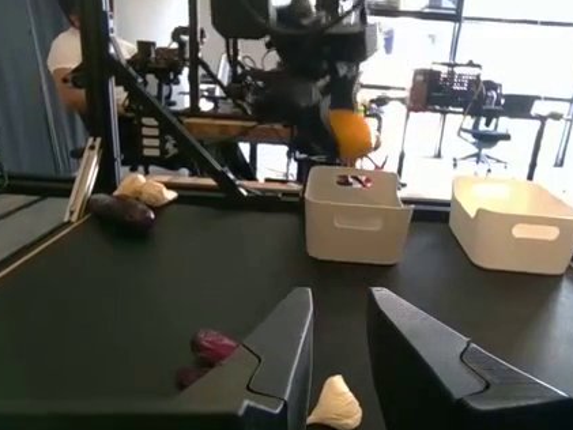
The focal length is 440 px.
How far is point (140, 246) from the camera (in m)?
0.59
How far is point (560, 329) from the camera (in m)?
0.44
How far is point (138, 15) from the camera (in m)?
2.88
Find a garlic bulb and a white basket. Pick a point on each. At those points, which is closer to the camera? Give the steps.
Garlic bulb: at (338, 411), depth ≈ 29.9 cm
White basket: at (358, 218), depth ≈ 54.4 cm
Compare the depths: 29.9 < 54.4
Closer to the camera: garlic bulb
